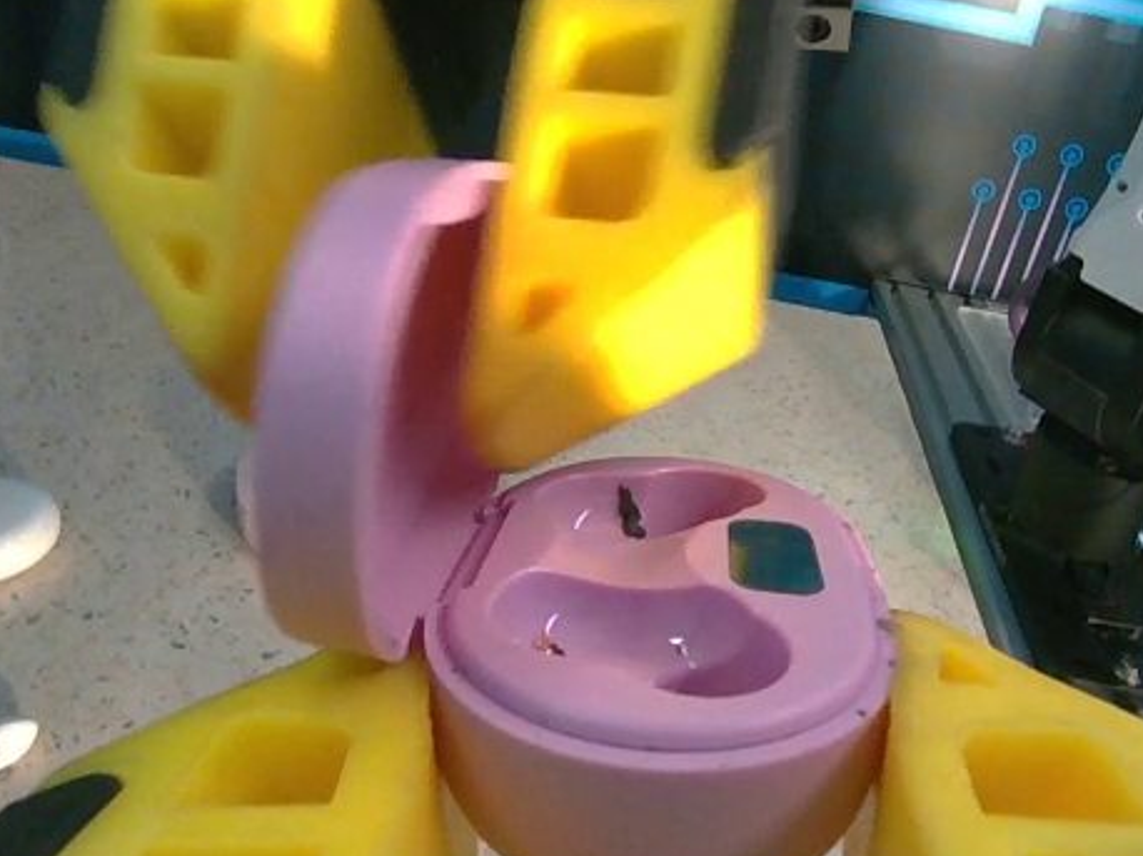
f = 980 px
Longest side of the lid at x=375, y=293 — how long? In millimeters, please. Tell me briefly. End to end, the lid at x=375, y=293 spans about 38 millimeters.
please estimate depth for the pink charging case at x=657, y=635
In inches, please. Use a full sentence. The range from the camera to the pink charging case at x=657, y=635 is 3.3 inches.
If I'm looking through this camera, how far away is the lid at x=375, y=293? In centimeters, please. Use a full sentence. Along the camera's viewing axis, the lid at x=375, y=293 is 7.0 centimeters out.
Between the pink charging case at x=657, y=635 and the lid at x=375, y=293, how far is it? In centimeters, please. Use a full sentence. The estimated distance from the pink charging case at x=657, y=635 to the lid at x=375, y=293 is 3.8 centimeters.
